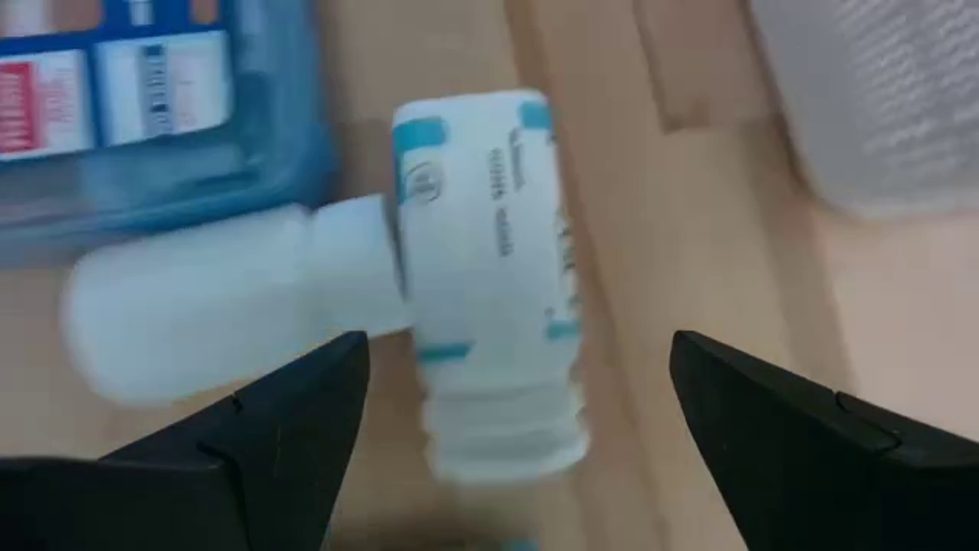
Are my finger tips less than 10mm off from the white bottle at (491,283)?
no

